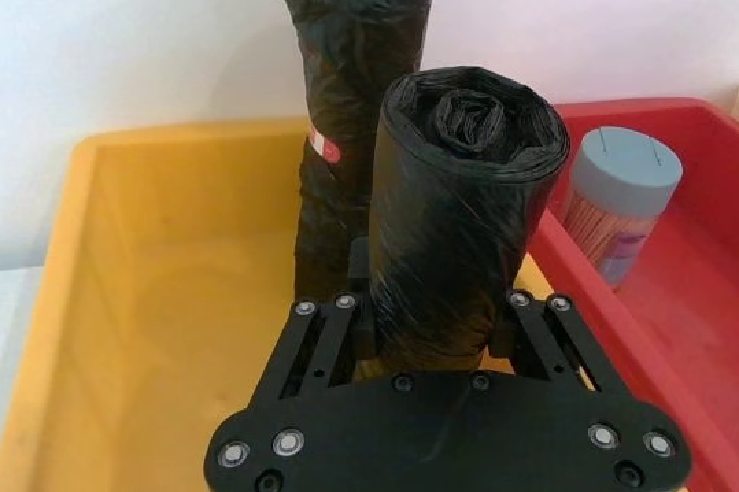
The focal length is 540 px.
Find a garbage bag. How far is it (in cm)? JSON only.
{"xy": [461, 203], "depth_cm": 11.3}
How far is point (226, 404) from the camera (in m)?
0.232
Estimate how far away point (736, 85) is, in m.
0.376
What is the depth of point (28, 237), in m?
0.280
